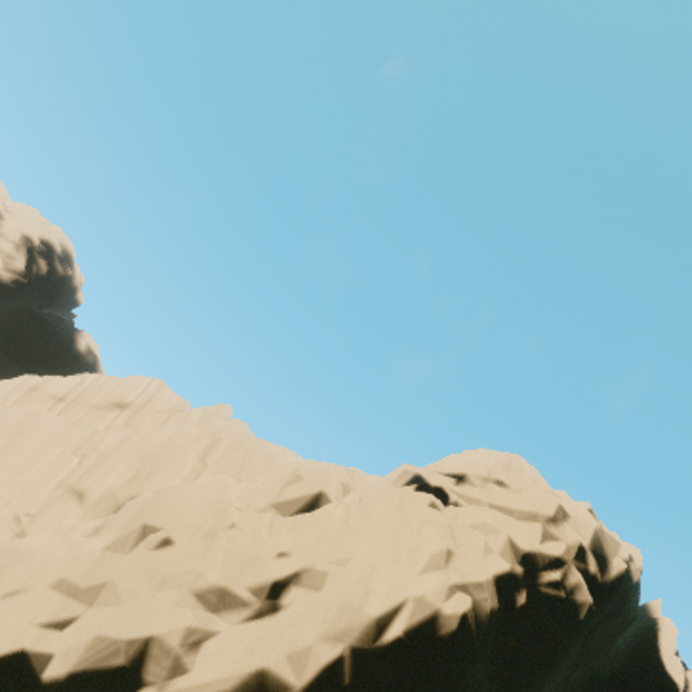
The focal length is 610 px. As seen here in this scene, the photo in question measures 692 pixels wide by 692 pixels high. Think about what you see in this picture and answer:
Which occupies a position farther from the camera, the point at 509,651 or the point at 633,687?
the point at 633,687

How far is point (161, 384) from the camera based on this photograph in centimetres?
3637

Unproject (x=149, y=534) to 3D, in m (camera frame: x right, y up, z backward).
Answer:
(-4.68, -4.54, -15.13)

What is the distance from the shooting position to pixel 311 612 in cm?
1293

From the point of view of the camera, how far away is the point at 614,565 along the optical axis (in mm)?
17847

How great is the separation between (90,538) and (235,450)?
361 inches

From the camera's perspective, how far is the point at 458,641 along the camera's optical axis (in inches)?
502

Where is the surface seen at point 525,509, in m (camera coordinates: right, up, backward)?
(5.11, -4.64, -17.28)

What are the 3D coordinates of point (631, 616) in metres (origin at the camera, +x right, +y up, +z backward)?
(9.03, -8.50, -19.18)

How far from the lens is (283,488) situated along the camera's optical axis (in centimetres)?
1740

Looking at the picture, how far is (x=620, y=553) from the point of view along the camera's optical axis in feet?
60.5

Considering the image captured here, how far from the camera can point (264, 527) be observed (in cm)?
1579

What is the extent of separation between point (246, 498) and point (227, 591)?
4089 mm

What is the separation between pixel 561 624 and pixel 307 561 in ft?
23.8

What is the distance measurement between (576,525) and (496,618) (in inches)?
193

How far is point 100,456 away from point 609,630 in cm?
1951

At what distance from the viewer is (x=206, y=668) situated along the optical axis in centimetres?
1228

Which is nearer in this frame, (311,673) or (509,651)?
(311,673)

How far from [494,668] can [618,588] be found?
5.71 metres

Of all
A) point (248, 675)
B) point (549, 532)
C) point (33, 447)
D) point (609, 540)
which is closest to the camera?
point (248, 675)

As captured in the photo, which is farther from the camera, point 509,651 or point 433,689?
point 509,651

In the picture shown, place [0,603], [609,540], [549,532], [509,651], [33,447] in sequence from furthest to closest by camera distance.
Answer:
[33,447], [609,540], [549,532], [509,651], [0,603]

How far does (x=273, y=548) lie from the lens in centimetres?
1406
